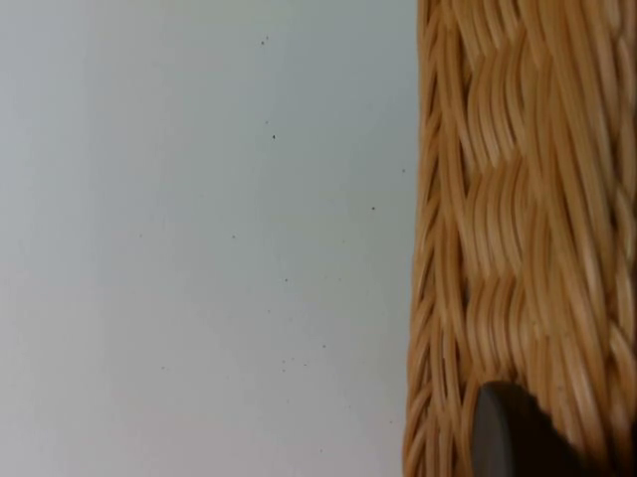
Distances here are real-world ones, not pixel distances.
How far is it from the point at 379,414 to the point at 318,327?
4.2 centimetres

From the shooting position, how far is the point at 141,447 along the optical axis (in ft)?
0.692

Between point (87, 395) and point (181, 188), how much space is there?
0.265ft

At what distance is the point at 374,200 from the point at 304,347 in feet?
0.228

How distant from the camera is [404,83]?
0.274 metres

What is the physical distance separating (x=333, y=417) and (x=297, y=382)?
20 mm

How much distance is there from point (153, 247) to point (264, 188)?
1.93 inches

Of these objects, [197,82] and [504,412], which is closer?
[504,412]

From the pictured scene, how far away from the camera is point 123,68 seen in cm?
23.3

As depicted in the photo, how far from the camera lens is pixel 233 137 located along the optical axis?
0.242 m

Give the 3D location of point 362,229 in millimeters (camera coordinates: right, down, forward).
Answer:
(17, -9, 254)

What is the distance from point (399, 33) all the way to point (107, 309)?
17.3 centimetres

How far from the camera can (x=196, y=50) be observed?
0.244 meters

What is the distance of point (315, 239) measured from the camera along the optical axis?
0.246 metres

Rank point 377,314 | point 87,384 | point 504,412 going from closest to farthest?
point 504,412, point 87,384, point 377,314

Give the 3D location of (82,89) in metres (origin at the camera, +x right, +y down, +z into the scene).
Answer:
(-0.088, -0.059, 0.227)

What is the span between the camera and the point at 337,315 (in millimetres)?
243

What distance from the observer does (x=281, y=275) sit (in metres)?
0.238

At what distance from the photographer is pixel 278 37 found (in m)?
0.258

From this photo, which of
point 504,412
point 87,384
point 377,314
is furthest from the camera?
point 377,314

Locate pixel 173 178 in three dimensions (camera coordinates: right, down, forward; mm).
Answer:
(-56, -27, 232)

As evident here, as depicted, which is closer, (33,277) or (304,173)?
(33,277)
